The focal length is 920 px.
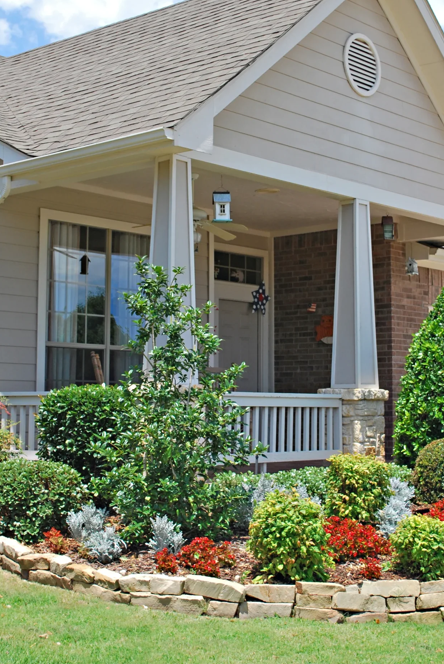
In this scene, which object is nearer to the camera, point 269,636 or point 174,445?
point 269,636

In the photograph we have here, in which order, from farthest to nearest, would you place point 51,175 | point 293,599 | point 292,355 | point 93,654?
point 292,355 → point 51,175 → point 293,599 → point 93,654

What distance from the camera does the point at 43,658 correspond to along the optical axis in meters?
4.91

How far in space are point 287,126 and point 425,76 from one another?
9.71 feet

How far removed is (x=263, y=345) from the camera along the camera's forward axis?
14.3 meters

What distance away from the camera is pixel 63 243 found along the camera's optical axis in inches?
427

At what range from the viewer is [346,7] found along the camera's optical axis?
1076 cm

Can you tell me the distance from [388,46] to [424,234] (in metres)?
2.78

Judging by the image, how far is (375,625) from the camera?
5.98m

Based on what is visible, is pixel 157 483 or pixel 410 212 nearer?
pixel 157 483

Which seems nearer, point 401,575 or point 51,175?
point 401,575

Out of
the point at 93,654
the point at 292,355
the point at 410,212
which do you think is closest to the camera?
the point at 93,654

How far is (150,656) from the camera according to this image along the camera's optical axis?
5093mm

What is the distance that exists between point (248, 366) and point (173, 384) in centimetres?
650

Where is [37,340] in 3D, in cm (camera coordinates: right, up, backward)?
(-208, -9, -1043)

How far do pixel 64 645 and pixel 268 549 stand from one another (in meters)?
1.67

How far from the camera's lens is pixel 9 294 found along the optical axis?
10199 mm

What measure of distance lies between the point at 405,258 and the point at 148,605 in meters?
8.46

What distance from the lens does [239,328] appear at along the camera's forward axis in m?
14.0

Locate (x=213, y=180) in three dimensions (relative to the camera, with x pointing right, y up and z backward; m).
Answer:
(-0.10, 1.77, -10.67)

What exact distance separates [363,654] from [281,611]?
0.85 meters

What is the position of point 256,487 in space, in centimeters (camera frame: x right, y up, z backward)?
(31, -140, -836)

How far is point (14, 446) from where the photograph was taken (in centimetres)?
894
